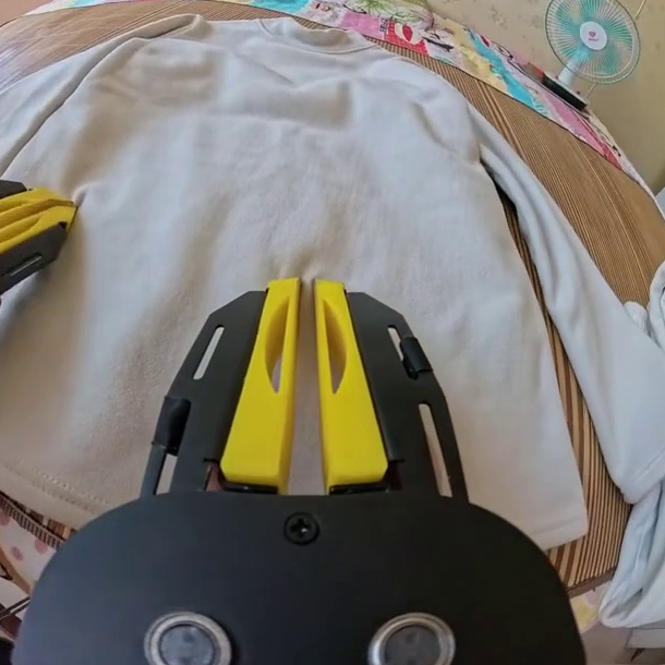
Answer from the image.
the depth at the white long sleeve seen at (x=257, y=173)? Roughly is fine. 193 millimetres.
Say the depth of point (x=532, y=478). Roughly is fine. 166 millimetres.
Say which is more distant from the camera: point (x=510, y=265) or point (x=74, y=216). Point (x=510, y=265).
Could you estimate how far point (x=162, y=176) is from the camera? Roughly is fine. 173 millimetres.
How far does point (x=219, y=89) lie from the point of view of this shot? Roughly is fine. 219 millimetres.
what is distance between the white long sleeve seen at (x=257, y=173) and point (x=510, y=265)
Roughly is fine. 200 millimetres.
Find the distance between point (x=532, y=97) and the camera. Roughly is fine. 550 millimetres.
